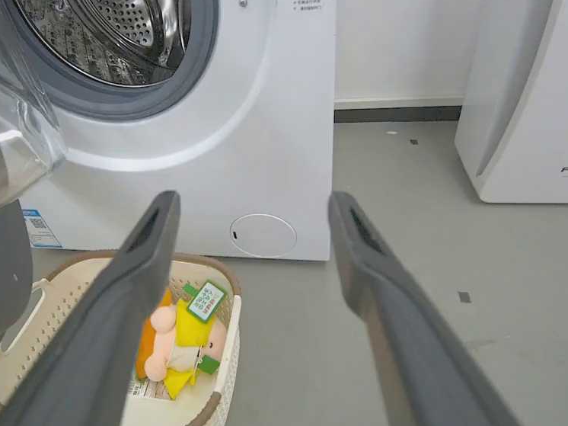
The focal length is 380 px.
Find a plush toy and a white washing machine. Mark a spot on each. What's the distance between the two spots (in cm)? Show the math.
Plush toy: pixel (189, 339), depth: about 51.0 cm
White washing machine: pixel (172, 2), depth: about 80.2 cm
Difference in the image plane: about 60.2 cm
Depth difference = 80.2 - 51.0 = 29.2 cm
Straight-line distance = sqrt(difference in the image plane^2 + depth difference^2) = sqrt(60.2^2 + 29.2^2) = 66.9 cm
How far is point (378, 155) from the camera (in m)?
0.934
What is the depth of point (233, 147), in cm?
53.0
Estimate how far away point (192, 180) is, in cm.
58.4
